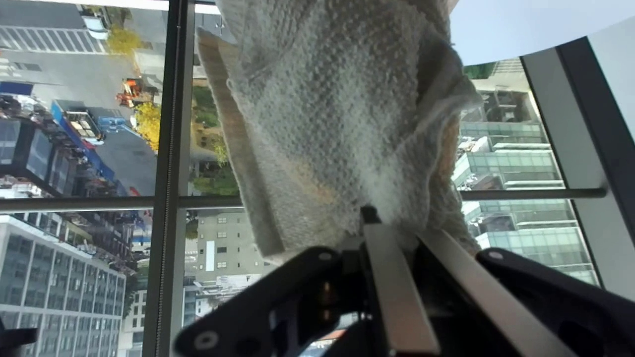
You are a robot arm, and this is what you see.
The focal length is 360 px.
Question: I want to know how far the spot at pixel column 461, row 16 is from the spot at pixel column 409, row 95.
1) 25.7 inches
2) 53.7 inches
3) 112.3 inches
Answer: 1

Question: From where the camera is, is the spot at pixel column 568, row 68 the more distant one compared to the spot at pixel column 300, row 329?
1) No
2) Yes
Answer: 2

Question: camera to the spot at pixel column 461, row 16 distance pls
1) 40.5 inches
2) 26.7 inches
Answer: 2

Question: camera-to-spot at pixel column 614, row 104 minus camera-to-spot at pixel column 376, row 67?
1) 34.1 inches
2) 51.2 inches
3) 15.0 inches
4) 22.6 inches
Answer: 2

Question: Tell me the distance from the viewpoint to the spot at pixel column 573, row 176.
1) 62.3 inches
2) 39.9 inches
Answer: 1

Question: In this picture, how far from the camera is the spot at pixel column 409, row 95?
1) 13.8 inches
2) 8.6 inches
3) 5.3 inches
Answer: 3

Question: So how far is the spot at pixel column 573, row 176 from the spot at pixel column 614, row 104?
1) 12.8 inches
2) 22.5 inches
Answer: 1

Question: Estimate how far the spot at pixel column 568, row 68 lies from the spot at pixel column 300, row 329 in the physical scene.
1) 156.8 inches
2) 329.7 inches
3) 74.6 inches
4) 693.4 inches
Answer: 3

